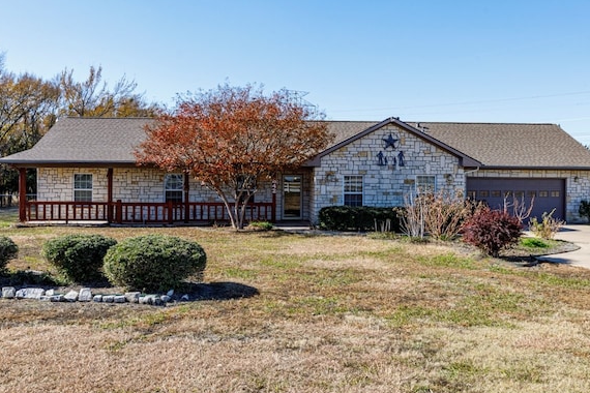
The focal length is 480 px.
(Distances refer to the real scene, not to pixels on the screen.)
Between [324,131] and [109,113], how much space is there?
27.2m

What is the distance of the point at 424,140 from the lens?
17643mm

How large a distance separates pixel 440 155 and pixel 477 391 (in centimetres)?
1488

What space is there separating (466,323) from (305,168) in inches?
511

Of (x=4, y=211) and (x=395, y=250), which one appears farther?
(x=4, y=211)

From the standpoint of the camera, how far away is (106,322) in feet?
18.1

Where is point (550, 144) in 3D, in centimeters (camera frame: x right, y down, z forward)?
(1183, -242, 2205)

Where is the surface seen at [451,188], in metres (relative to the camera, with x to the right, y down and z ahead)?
(5.81, -0.29, 17.72)

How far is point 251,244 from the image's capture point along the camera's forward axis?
41.8ft

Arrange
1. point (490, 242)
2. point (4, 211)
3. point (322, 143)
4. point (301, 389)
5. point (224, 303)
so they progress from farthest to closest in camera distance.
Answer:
point (4, 211) > point (322, 143) > point (490, 242) > point (224, 303) > point (301, 389)

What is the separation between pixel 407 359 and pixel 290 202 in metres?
15.8

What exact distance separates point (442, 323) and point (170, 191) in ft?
51.4

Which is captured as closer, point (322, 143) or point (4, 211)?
point (322, 143)

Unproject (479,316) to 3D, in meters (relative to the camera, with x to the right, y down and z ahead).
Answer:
(2.29, 1.49, 5.93)

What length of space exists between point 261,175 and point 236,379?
12401 mm

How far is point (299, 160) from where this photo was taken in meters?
16.4

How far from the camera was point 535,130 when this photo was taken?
2361cm

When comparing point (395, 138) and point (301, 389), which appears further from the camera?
point (395, 138)

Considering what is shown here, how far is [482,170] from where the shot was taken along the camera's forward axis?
1992cm

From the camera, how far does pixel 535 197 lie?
65.8 feet

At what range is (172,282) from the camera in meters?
6.76

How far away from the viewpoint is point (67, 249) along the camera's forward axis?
23.4ft

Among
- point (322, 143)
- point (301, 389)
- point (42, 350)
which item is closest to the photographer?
point (301, 389)
